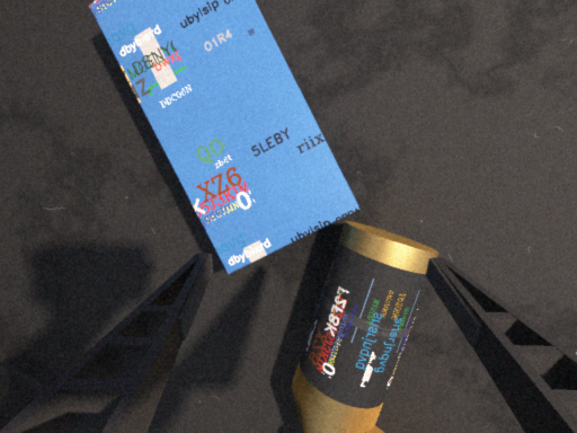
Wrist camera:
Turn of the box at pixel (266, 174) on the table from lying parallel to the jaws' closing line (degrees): 62
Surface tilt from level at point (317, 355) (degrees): 49
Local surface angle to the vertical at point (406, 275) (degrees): 71
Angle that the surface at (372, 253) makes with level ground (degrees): 24
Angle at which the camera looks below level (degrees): 82
